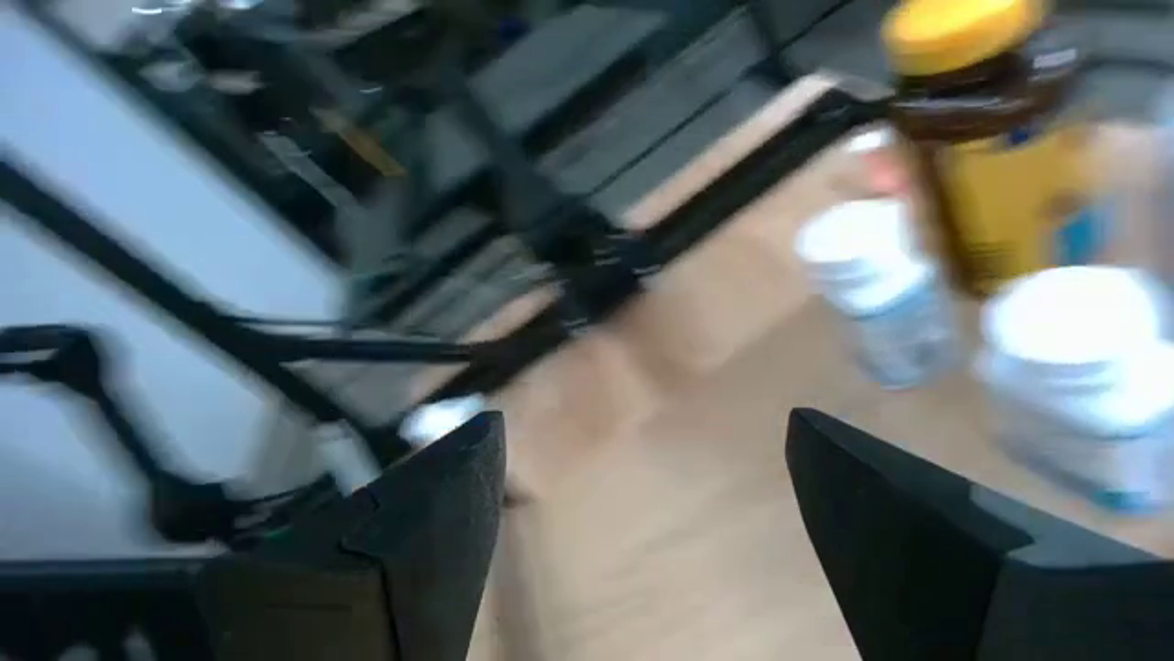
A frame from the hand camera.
So how far is the small white-capped bottle near 1074,368 from the smaller white-capped bottle near 874,276 in metres? Answer in a sentence.
=> The small white-capped bottle near 1074,368 and the smaller white-capped bottle near 874,276 sit about 0.084 meters from each other.
Say which is more distant from the camera: the smaller white-capped bottle near 874,276 or the small white-capped bottle near 1074,368. Answer in a sentence.
=> As for the smaller white-capped bottle near 874,276 and the small white-capped bottle near 1074,368, the farther away is the smaller white-capped bottle.
The length of the smaller white-capped bottle near 874,276 is what in metres? Answer in a sentence.
=> The object referred to as the smaller white-capped bottle near 874,276 is roughly 0.092 meters long.
